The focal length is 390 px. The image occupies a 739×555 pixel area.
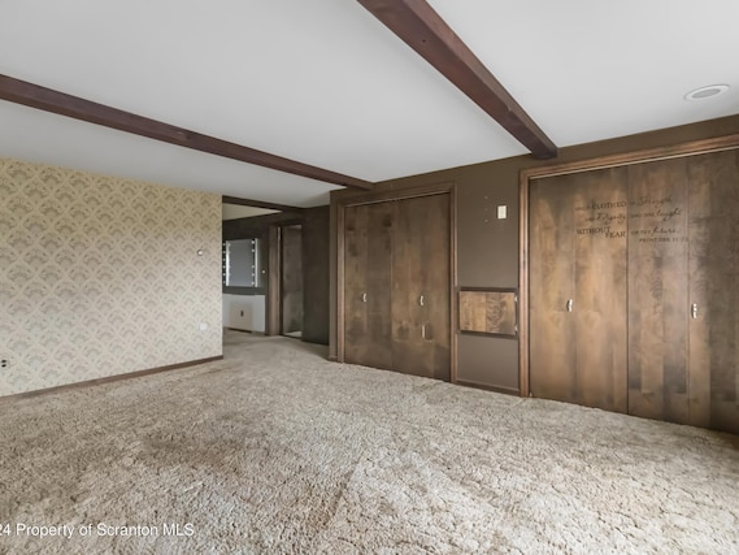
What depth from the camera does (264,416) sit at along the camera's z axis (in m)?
3.18

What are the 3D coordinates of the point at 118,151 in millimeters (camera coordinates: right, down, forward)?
(-2229, -1121, 3502)

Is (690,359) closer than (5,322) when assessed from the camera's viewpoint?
Yes

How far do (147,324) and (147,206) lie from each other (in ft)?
4.67

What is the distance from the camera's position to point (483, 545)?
166 cm

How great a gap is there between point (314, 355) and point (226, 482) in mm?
3409

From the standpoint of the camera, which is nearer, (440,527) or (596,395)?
(440,527)

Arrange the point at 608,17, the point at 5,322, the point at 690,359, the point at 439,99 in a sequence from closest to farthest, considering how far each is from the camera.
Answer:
1. the point at 608,17
2. the point at 439,99
3. the point at 690,359
4. the point at 5,322

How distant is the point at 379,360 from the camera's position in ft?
15.9

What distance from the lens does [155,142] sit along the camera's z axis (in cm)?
324

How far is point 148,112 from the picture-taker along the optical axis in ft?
8.78

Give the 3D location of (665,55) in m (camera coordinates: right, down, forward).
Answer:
(1.53, -1.15, 1.96)

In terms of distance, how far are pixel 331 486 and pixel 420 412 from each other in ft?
4.29

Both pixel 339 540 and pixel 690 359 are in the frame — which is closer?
pixel 339 540

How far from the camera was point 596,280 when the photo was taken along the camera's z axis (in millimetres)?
3306

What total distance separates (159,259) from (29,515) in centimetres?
335

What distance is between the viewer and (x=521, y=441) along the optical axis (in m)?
2.67

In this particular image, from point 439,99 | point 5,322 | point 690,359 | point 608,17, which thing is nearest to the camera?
point 608,17

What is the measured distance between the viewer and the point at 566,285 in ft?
11.3

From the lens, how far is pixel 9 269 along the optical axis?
3.77 meters

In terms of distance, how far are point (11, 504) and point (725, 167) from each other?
4925 mm

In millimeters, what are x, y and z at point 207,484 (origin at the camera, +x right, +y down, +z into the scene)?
(-897, 1144, 2164)

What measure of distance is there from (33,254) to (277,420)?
3.03 meters
